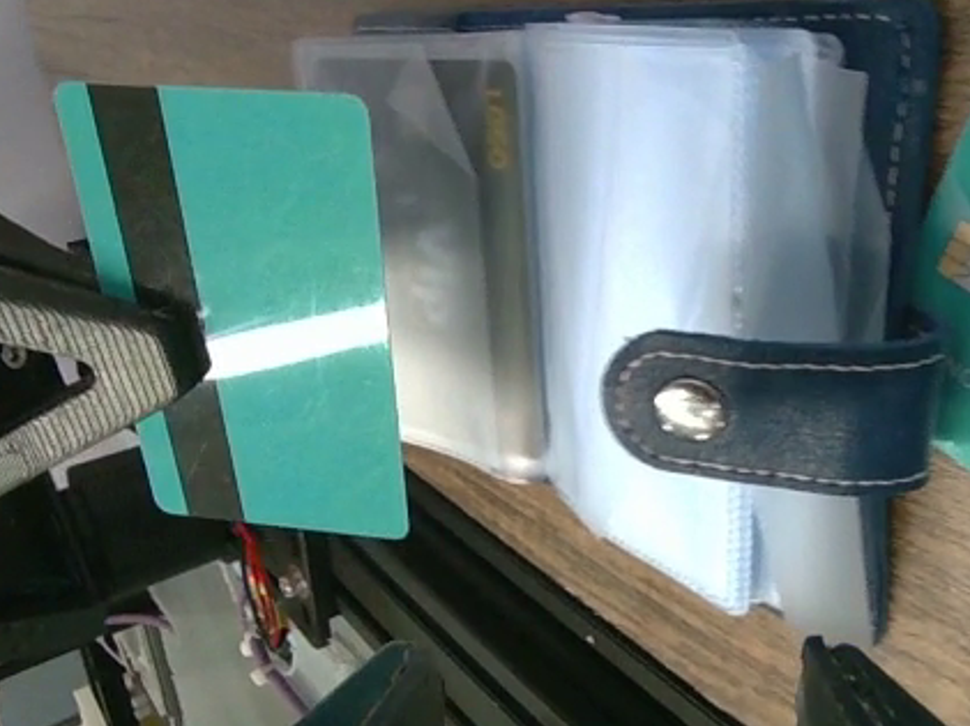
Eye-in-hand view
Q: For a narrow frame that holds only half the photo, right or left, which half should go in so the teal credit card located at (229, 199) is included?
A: left
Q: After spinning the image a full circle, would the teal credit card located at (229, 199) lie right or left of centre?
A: left
